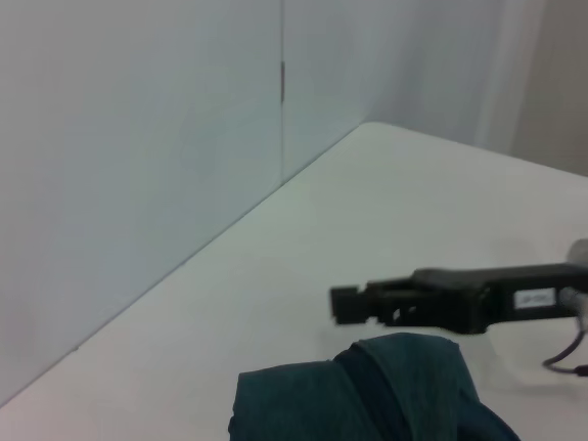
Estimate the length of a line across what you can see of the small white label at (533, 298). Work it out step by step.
Physical size ≈ 2.4 cm
Edges: (513, 300), (554, 296)
Apparent size = √((554 − 513)² + (300 − 296)²) = 41 px
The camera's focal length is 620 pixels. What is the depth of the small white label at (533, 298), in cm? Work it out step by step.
Distance = focal length × physical size / apparent size = 620 × 2.4 / 41 = 36.3 cm
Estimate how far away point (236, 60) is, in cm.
54.9
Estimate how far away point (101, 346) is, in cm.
51.4
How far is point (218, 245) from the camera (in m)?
0.621
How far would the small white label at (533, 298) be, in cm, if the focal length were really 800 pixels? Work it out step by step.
Distance = focal length × physical size / apparent size = 800 × 2.4 / 41 = 46.8 cm
